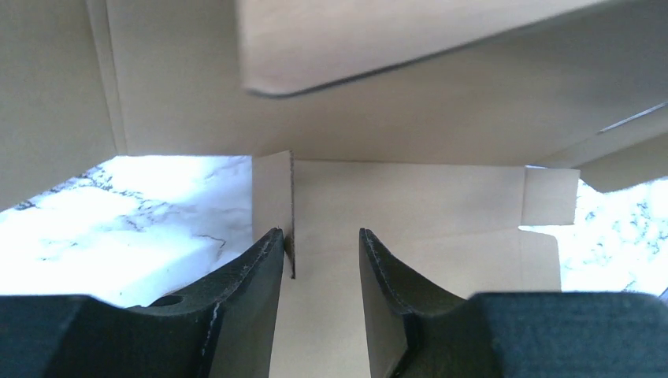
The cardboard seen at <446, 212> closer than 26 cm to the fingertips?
yes

